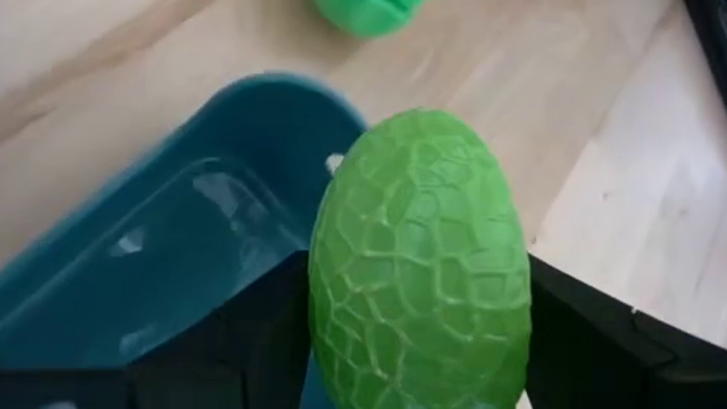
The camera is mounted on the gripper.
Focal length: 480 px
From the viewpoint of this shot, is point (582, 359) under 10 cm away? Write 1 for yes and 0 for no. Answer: 1
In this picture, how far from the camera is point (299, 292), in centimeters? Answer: around 8.4 cm
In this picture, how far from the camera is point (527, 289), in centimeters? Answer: around 7.9 cm
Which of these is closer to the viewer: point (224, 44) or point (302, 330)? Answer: point (302, 330)
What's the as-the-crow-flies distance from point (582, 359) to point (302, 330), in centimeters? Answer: around 4.7 cm
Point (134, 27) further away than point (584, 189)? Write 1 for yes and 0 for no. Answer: 0
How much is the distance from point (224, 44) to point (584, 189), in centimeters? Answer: around 23.4 cm
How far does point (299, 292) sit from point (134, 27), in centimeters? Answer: around 11.4 cm
